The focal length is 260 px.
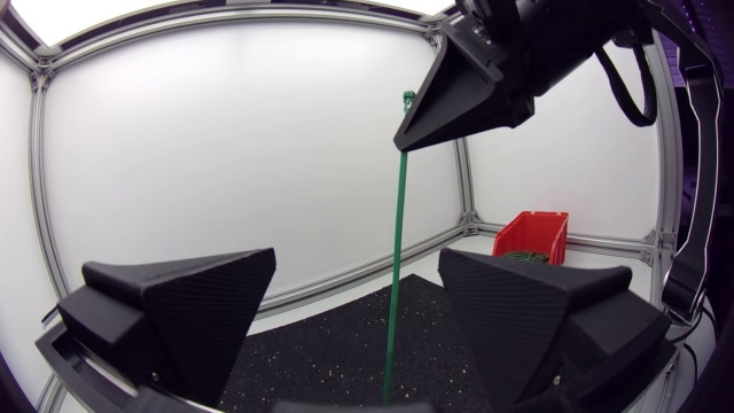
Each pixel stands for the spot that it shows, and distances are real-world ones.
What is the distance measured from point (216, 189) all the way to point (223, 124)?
156 millimetres

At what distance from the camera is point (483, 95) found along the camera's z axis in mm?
112

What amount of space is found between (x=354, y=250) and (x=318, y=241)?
0.115 m

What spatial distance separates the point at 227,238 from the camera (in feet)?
1.845

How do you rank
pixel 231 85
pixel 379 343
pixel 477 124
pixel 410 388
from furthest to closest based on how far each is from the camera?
pixel 231 85
pixel 379 343
pixel 410 388
pixel 477 124

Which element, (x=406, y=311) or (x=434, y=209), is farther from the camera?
(x=434, y=209)

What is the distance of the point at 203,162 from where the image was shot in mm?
533

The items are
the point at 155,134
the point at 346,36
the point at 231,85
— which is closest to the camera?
the point at 155,134

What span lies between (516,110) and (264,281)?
0.158 meters

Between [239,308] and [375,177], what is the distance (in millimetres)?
695

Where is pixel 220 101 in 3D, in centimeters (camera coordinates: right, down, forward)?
(-32.7, -20.7, 54.4)

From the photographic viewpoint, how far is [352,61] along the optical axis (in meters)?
0.705

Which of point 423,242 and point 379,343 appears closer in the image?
point 379,343

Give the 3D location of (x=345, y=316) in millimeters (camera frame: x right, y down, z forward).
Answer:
(-22, 275, 508)

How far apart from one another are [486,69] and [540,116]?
0.701 m

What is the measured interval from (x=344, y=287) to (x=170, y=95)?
0.664 meters

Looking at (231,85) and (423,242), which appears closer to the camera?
(231,85)

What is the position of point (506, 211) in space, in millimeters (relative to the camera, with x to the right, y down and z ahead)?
(507, 83, 773)

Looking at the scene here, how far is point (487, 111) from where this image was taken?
120 millimetres

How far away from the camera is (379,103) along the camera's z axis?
750 mm

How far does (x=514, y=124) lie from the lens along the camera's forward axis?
141mm

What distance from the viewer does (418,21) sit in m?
0.767

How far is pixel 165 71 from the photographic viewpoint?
46.7cm
